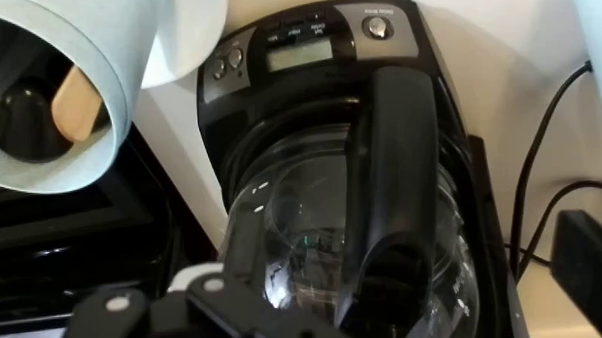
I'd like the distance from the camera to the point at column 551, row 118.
I'd say 36.3 cm.
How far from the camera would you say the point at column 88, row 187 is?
That's 41.4 cm.
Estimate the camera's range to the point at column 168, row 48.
Looks like 31.3 cm.
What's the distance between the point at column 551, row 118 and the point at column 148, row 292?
Straight line: 32.8 cm.
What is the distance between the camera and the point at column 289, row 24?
I'd say 29.7 cm.
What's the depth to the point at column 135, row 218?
I'd estimate 42.1 cm.
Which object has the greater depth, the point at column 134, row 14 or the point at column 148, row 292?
The farther one is the point at column 148, row 292.
